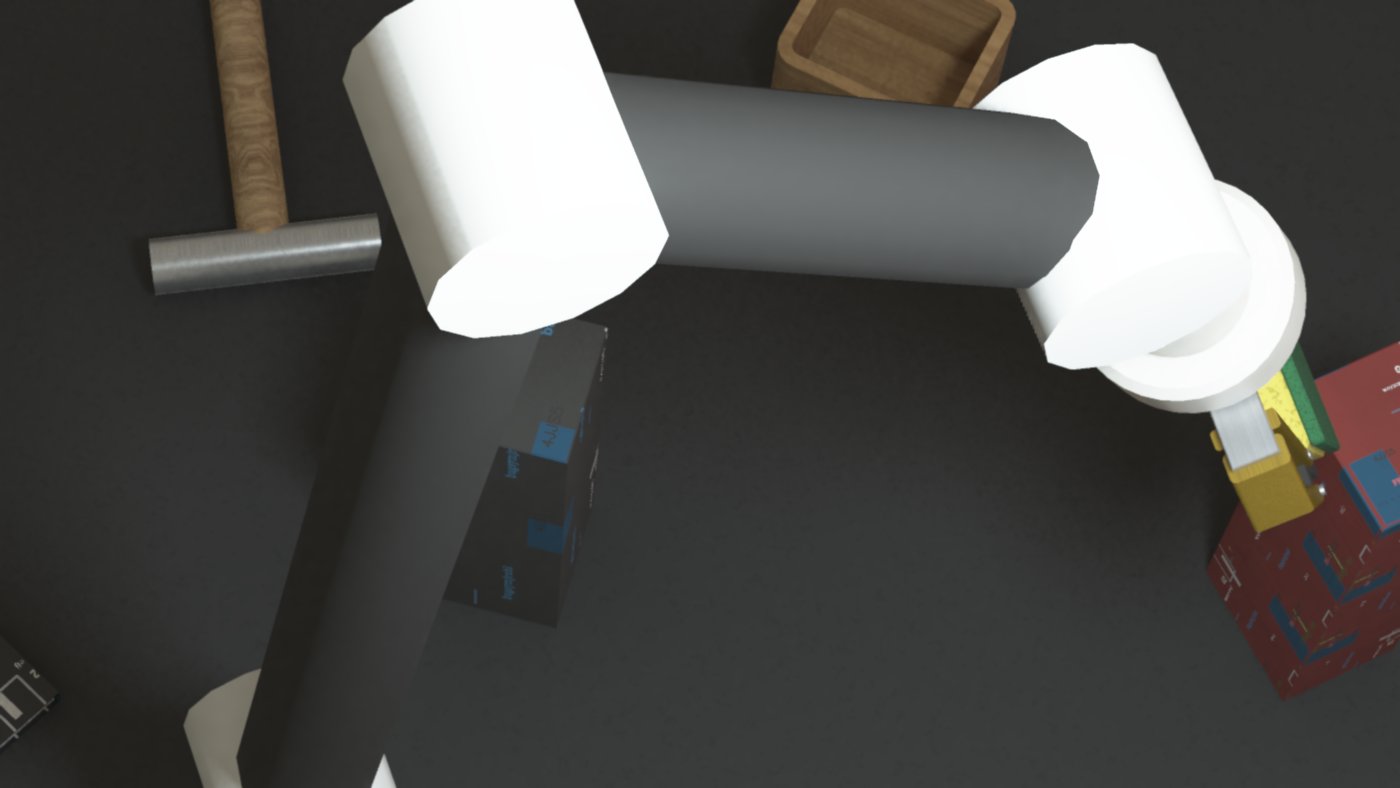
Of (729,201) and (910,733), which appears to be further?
(910,733)

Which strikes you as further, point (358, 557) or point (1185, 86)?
point (1185, 86)

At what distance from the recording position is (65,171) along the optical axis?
183.3 centimetres

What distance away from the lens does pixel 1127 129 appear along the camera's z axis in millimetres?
1220

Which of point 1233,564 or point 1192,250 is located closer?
point 1192,250

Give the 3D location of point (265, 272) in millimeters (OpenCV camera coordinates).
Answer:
(-209, -58, 1796)

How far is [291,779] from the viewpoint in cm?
148.2

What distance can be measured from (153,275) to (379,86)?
27.72 inches

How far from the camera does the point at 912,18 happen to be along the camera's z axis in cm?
187.4

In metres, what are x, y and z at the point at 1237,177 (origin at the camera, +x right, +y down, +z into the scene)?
(0.269, -0.108, 1.870)

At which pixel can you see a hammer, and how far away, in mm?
(257,186), 1807 mm

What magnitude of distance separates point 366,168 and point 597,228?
768 mm

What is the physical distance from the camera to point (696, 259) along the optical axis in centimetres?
114.9

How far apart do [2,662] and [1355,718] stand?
630 millimetres

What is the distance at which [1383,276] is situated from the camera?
6.073ft

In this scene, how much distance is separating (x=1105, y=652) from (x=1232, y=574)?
0.07 metres

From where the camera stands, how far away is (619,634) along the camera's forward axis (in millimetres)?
1748

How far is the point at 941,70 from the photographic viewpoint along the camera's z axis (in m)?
1.88
